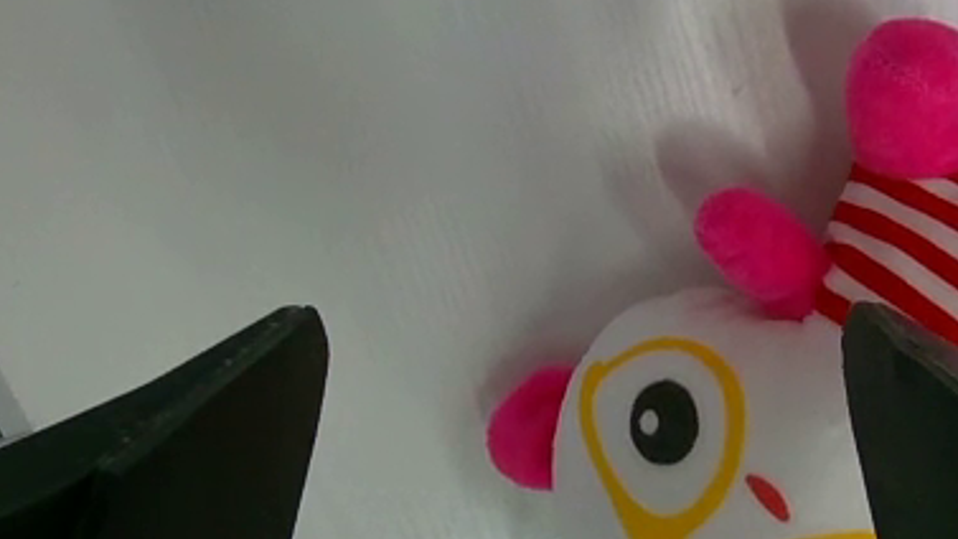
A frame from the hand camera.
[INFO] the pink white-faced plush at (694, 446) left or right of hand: right
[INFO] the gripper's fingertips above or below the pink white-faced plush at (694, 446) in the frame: above
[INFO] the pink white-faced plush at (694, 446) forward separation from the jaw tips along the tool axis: 29 mm
